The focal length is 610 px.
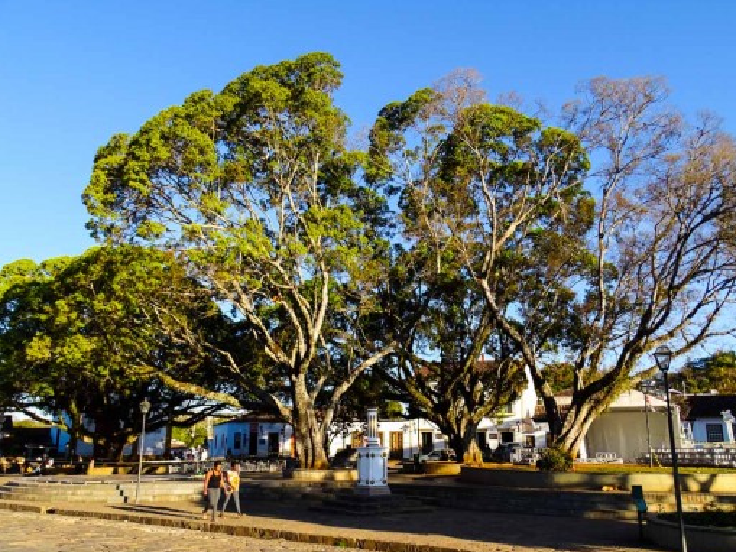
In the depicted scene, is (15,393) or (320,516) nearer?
(320,516)

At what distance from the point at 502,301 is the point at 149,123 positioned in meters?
14.3

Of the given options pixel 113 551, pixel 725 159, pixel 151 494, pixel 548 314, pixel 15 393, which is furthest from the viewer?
pixel 15 393

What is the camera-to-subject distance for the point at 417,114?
75.9 feet

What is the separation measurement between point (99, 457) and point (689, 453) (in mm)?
30704

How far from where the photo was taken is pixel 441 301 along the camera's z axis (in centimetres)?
2651

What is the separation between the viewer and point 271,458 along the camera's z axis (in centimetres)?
3507

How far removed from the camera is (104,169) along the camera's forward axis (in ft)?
70.9

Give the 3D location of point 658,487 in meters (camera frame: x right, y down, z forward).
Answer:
(7.10, 5.18, 14.66)

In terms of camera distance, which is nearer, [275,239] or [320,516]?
[320,516]

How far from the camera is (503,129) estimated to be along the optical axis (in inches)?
860

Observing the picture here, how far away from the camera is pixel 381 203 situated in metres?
25.2

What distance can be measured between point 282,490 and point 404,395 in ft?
32.0

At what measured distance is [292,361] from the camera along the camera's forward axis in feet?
76.9

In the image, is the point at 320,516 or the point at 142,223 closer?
the point at 320,516

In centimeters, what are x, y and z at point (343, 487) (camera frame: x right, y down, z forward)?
(-77, 668, 1921)

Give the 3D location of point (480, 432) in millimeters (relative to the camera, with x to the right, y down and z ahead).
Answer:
(8711, 12106, 46800)

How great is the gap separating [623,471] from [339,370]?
13.9 metres

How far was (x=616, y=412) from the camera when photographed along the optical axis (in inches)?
1002

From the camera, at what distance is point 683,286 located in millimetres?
16852

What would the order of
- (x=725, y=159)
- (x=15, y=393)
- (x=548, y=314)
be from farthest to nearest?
(x=15, y=393), (x=548, y=314), (x=725, y=159)

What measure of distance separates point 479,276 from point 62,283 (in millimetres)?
19309

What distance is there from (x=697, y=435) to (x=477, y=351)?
2101cm
